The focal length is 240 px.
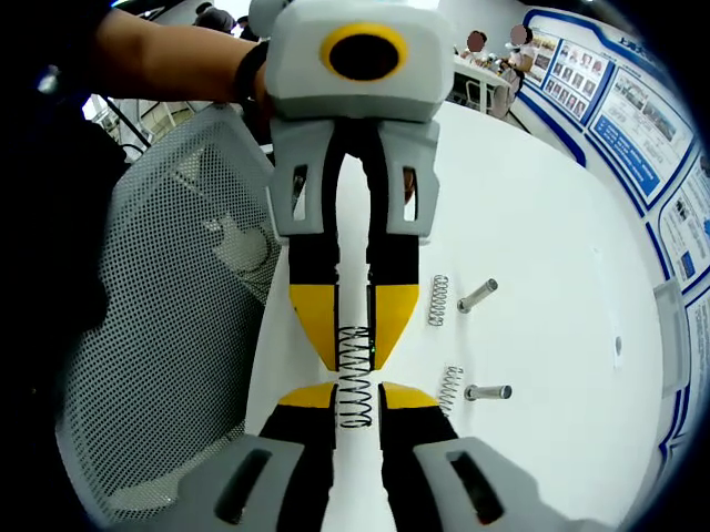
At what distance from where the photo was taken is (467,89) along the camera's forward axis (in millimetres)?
1505

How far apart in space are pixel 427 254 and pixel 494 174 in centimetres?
25.4

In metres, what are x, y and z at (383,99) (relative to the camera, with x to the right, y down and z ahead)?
(0.010, -0.072, 0.077)

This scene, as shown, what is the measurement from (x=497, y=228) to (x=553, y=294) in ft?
0.419

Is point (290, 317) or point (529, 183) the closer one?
point (290, 317)

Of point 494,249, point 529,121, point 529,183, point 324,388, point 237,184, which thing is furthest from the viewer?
point 529,121

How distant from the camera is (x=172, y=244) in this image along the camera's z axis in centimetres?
15.2

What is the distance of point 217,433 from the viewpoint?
0.158m

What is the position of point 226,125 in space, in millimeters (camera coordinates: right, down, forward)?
(-132, -148, 172)

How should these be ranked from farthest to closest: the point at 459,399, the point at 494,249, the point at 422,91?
1. the point at 494,249
2. the point at 459,399
3. the point at 422,91

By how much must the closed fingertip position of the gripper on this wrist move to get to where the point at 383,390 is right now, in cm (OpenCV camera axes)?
(0.8, -0.5, -2.3)

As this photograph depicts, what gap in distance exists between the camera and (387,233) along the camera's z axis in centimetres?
10.0

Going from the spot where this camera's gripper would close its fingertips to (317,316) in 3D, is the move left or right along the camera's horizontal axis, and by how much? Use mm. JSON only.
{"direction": "left", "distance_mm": 22}

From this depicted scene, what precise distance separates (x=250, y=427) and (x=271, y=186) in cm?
19.9

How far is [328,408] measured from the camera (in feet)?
0.256

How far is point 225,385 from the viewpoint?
188 mm

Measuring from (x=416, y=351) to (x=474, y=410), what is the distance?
0.088 meters

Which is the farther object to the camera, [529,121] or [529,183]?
[529,121]

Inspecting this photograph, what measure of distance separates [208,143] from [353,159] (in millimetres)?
219

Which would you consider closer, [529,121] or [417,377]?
[417,377]

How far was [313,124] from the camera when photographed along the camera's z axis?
0.092 metres

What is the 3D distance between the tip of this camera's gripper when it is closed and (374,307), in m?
0.052

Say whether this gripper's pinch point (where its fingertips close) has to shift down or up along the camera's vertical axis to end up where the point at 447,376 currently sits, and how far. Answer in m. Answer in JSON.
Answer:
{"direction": "down", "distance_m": 0.036}

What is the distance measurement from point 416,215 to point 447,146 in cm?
37.8

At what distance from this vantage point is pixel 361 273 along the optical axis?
0.240 metres

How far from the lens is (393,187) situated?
0.098m

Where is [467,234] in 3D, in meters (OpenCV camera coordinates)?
(0.140, -0.050, 0.276)
